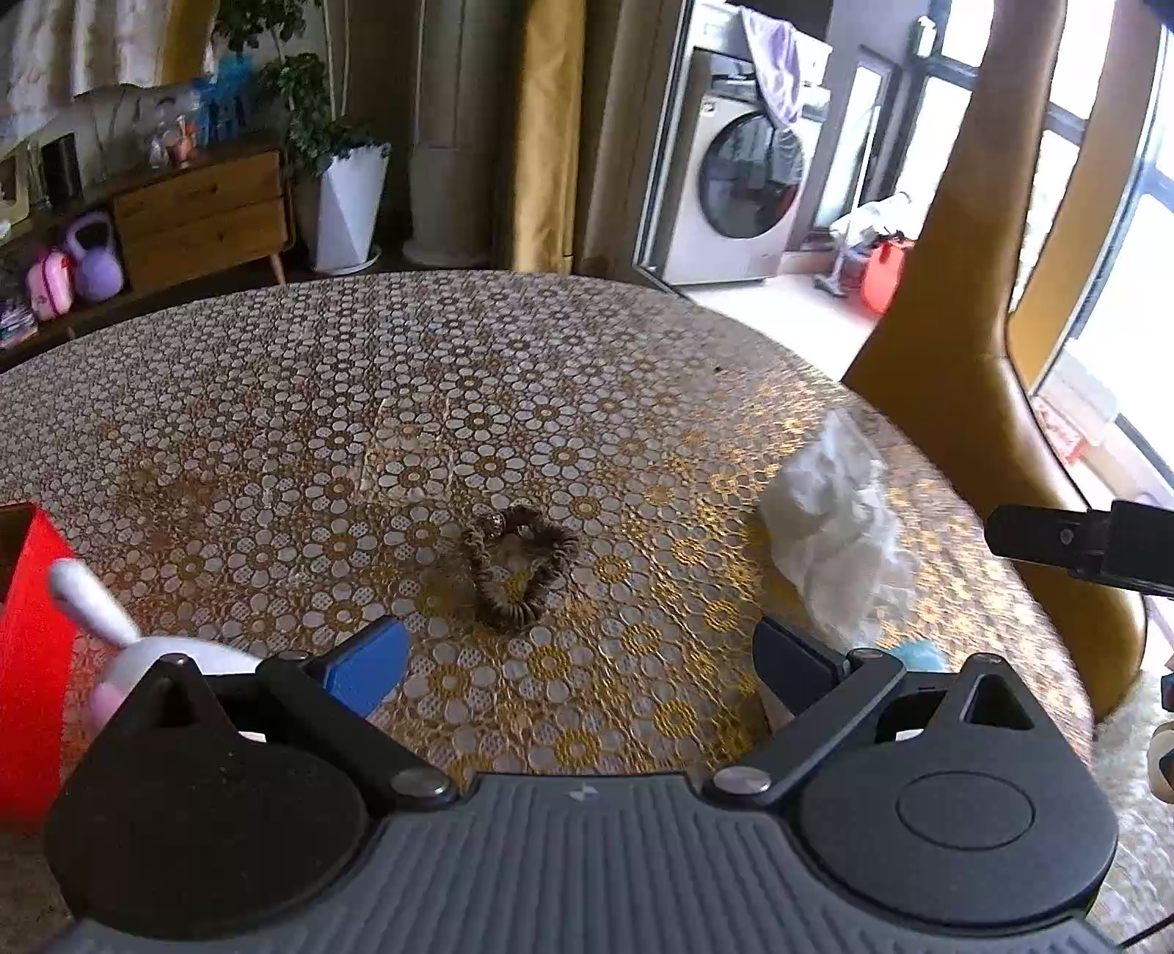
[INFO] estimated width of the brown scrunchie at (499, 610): 0.053 meters.
